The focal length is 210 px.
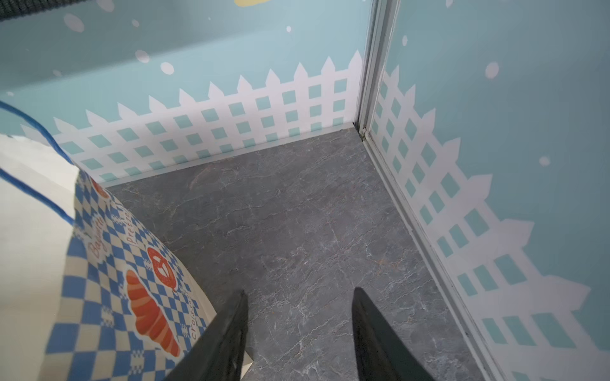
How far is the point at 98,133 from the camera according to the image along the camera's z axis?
1.472 ft

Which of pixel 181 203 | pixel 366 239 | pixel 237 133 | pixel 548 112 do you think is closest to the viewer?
pixel 548 112

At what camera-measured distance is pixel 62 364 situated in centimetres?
9.9

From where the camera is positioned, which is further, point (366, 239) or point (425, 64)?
point (366, 239)

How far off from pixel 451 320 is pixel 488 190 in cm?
18.6

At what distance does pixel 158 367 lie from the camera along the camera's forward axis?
0.15m

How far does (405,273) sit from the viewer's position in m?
0.35

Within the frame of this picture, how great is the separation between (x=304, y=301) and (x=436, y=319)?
19.6 centimetres

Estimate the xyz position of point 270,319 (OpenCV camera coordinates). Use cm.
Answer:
(-4.5, 20.0, 33.4)

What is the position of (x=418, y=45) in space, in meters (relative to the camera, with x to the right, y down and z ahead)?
(0.185, -0.200, 0.331)

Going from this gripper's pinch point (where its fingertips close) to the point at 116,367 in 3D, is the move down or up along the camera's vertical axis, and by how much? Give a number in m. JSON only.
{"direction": "down", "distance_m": 0.048}

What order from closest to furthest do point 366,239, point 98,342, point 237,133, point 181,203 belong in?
point 98,342 < point 366,239 < point 181,203 < point 237,133

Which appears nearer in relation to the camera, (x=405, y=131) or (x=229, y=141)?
(x=405, y=131)

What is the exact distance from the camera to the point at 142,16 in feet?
1.07

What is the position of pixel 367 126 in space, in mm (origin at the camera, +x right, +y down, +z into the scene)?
(178, -137, 557)

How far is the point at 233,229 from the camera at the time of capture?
0.42m

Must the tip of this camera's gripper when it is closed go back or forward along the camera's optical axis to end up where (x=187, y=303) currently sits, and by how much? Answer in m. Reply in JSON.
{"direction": "forward", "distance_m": 0.141}

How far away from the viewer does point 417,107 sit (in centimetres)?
36.5

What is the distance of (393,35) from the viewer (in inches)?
15.27

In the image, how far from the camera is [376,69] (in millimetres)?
444

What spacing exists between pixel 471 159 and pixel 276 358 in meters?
0.37

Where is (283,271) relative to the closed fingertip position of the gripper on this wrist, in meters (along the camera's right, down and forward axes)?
(-0.026, 0.094, 0.276)

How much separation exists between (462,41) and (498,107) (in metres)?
0.09

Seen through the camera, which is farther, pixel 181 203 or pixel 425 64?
pixel 181 203

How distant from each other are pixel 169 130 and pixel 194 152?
79 millimetres

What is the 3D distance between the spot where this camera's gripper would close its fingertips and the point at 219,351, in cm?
3.8

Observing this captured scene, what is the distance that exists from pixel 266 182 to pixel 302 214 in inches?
4.37
